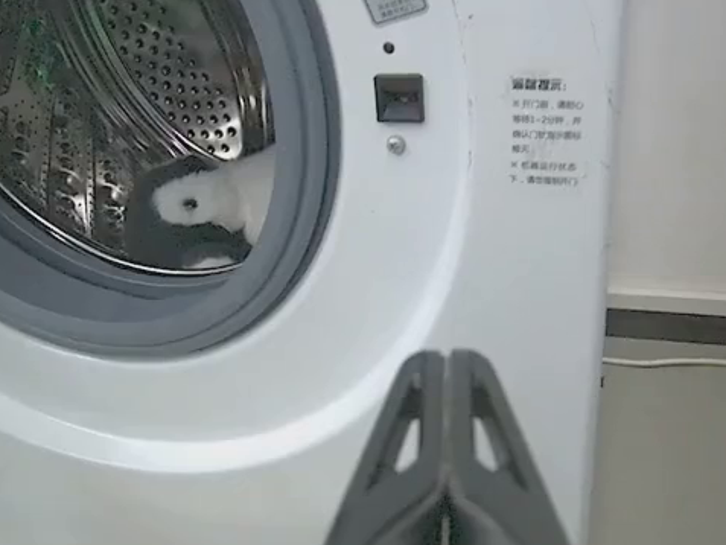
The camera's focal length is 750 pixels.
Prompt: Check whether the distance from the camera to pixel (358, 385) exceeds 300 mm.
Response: Yep

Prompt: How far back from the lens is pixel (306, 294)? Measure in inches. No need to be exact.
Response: About 18 in

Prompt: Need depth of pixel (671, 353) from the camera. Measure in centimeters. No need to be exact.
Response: About 98 cm

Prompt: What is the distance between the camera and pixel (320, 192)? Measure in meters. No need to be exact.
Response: About 0.43 m

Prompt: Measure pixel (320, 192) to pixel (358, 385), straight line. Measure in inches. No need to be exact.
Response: About 5 in

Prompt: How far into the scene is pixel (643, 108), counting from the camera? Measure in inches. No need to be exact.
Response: About 35 in

